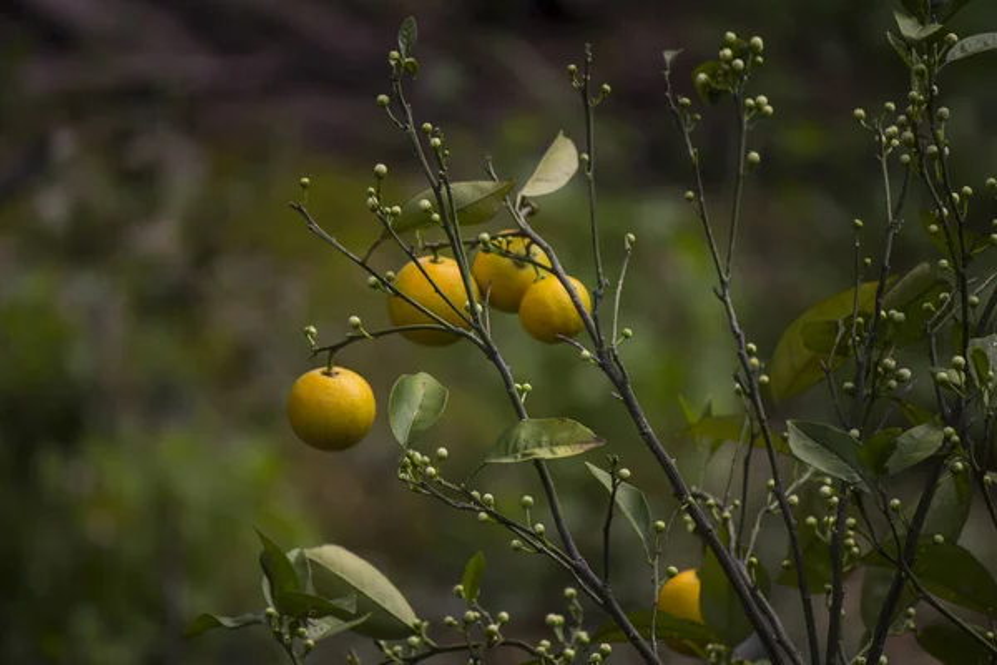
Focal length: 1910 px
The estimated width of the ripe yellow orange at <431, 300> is 0.06 meters.
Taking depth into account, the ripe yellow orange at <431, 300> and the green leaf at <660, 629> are 0.24 meters apart.
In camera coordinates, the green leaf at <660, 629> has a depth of 1.13 meters.
